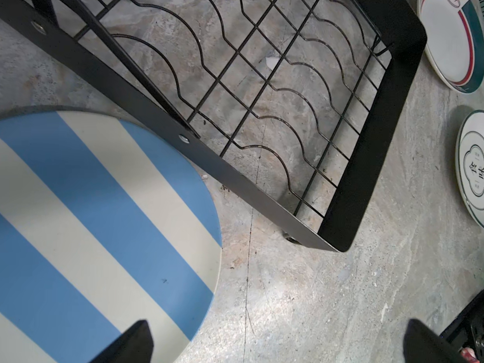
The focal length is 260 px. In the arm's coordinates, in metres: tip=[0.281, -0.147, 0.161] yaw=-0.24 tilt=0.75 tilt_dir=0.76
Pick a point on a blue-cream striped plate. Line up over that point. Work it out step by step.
Blue-cream striped plate: at (51, 232)
Where the gripper would land: (197, 269)
Error right in the image: about -0.100 m
Error up in the image: about 0.031 m
Image right, in the arm's axes = (cos(yaw), sin(yaw)) = (cos(-0.24), sin(-0.24)) = (0.971, -0.238)
Image up, in the arm's axes = (-sin(yaw), cos(yaw)) = (0.238, 0.971)
Move = error right * image right + error up * image up = -0.100 * (0.971, -0.238) + 0.031 * (0.238, 0.971) = (-0.090, 0.054) m
Goal = tip + move = (0.281, -0.147) + (-0.090, 0.054) = (0.191, -0.093) m
Distance to move = sqrt((-0.090)^2 + 0.054^2) = 0.105 m
Lined up before moving (within 0.02 m)? 0.105 >= 0.02, so no
